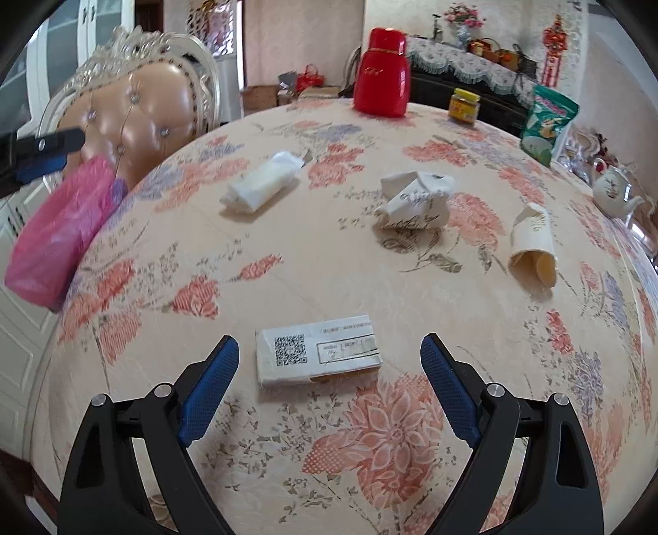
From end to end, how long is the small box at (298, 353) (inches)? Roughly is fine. 3
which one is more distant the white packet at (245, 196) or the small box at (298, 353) white packet
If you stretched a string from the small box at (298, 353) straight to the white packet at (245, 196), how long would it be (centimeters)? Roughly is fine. 16
